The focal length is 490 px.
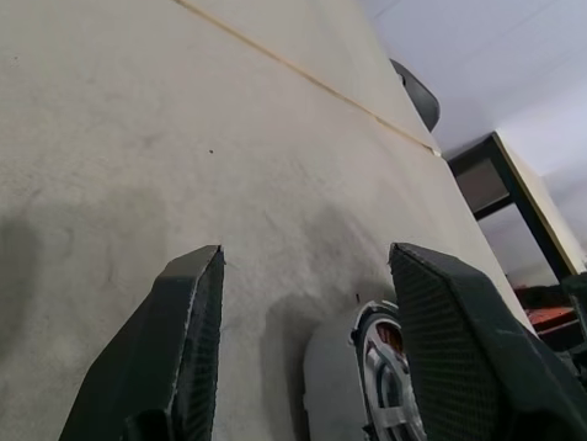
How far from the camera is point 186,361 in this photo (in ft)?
0.22

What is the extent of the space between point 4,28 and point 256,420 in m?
0.15

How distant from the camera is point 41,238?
12.2 cm

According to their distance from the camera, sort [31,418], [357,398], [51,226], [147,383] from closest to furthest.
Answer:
[147,383] < [31,418] < [51,226] < [357,398]

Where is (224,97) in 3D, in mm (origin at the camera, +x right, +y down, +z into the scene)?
(-35, -61, 239)

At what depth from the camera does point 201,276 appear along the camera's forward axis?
0.09m

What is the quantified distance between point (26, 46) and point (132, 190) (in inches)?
2.27

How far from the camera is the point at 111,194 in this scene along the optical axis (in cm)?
14.8

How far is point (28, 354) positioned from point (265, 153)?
0.528 ft

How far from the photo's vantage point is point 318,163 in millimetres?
299

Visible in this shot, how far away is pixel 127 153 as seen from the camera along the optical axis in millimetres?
162

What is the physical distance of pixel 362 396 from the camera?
16.1 cm

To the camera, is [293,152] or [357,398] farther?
[293,152]

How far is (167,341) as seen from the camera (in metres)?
0.07

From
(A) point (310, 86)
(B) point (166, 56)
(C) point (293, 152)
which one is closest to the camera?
(B) point (166, 56)

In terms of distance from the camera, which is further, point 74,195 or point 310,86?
point 310,86

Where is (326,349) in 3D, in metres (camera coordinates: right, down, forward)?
(0.012, 0.048, 0.181)

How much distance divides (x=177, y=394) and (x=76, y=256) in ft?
0.26

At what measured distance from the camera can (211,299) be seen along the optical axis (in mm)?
94

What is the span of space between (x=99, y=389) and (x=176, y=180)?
0.12m

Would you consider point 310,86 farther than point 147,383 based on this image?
Yes

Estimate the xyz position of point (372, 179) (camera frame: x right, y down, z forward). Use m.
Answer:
(0.059, -0.031, 0.366)
